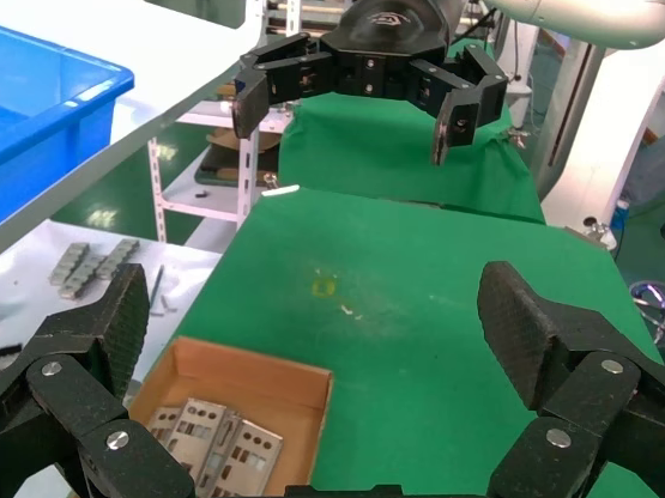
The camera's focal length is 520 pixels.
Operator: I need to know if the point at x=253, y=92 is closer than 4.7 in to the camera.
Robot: Nope.
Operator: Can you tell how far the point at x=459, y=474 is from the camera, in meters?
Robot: 0.527 m.
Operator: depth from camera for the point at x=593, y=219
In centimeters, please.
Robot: 193.9 cm.
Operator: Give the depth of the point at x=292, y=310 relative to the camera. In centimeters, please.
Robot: 69.3 cm.
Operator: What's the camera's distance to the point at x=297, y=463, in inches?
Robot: 20.0 in.
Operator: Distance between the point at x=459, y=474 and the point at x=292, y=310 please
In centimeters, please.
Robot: 28.0 cm.
